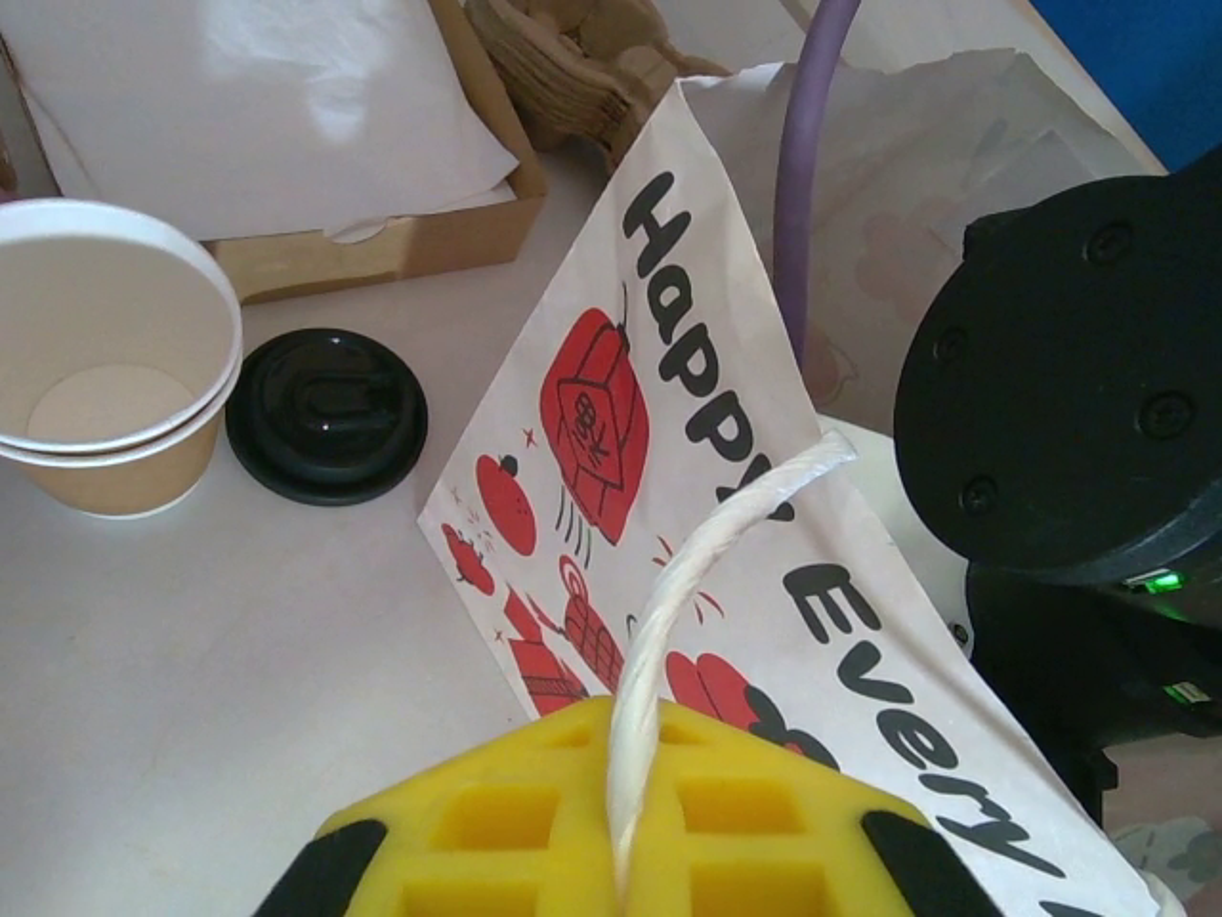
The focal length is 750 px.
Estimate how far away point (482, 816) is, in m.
0.07
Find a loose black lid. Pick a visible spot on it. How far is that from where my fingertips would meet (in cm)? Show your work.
Where the fingertips would meet: at (624, 737), depth ≈ 9.4 cm
Loose black lid: at (327, 409), depth ≈ 33.4 cm
Ahead = object depth − fingertip depth = 33.4 − 9.4 = 24.0 cm
Right of the fingertips ≈ -12.8 cm
Down from the fingertips ≈ -5.6 cm
Distance = √(ahead² + right² + down²) = √(24.0² + (-12.8)² + (-5.6)²) = 27.8 cm
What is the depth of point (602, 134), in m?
0.44
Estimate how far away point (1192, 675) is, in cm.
15.4
